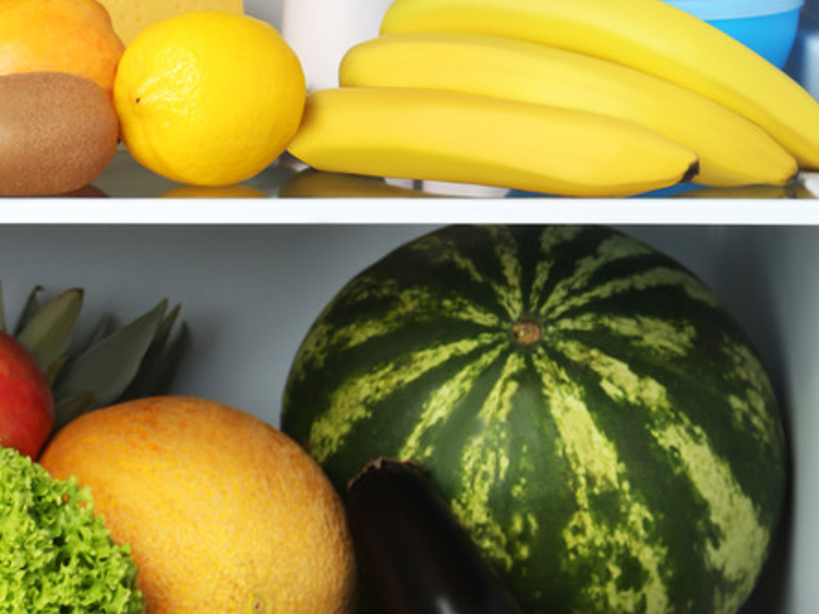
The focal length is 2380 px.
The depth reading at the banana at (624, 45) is 88.0cm.
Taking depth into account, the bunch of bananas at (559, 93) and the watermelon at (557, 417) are 14.1cm apart.
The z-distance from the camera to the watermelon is 94.0cm.
